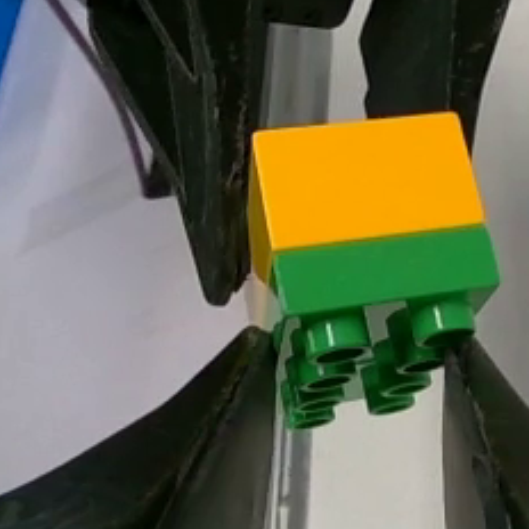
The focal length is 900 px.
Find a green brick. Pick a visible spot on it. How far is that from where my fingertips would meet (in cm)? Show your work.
Where the fingertips would meet: pixel (361, 350), depth ≈ 14.9 cm
Green brick: pixel (441, 261), depth ≈ 12.8 cm
Ahead = object depth − fingertip depth = 12.8 − 14.9 = -2.1 cm
Right of the fingertips ≈ 1.2 cm
Down from the fingertips ≈ -1.5 cm
Distance = √(ahead² + right² + down²) = √((-2.1)² + 1.2² + (-1.5)²) = 2.8 cm
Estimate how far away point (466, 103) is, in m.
0.169
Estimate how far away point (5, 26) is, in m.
0.901
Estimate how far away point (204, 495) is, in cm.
8.5
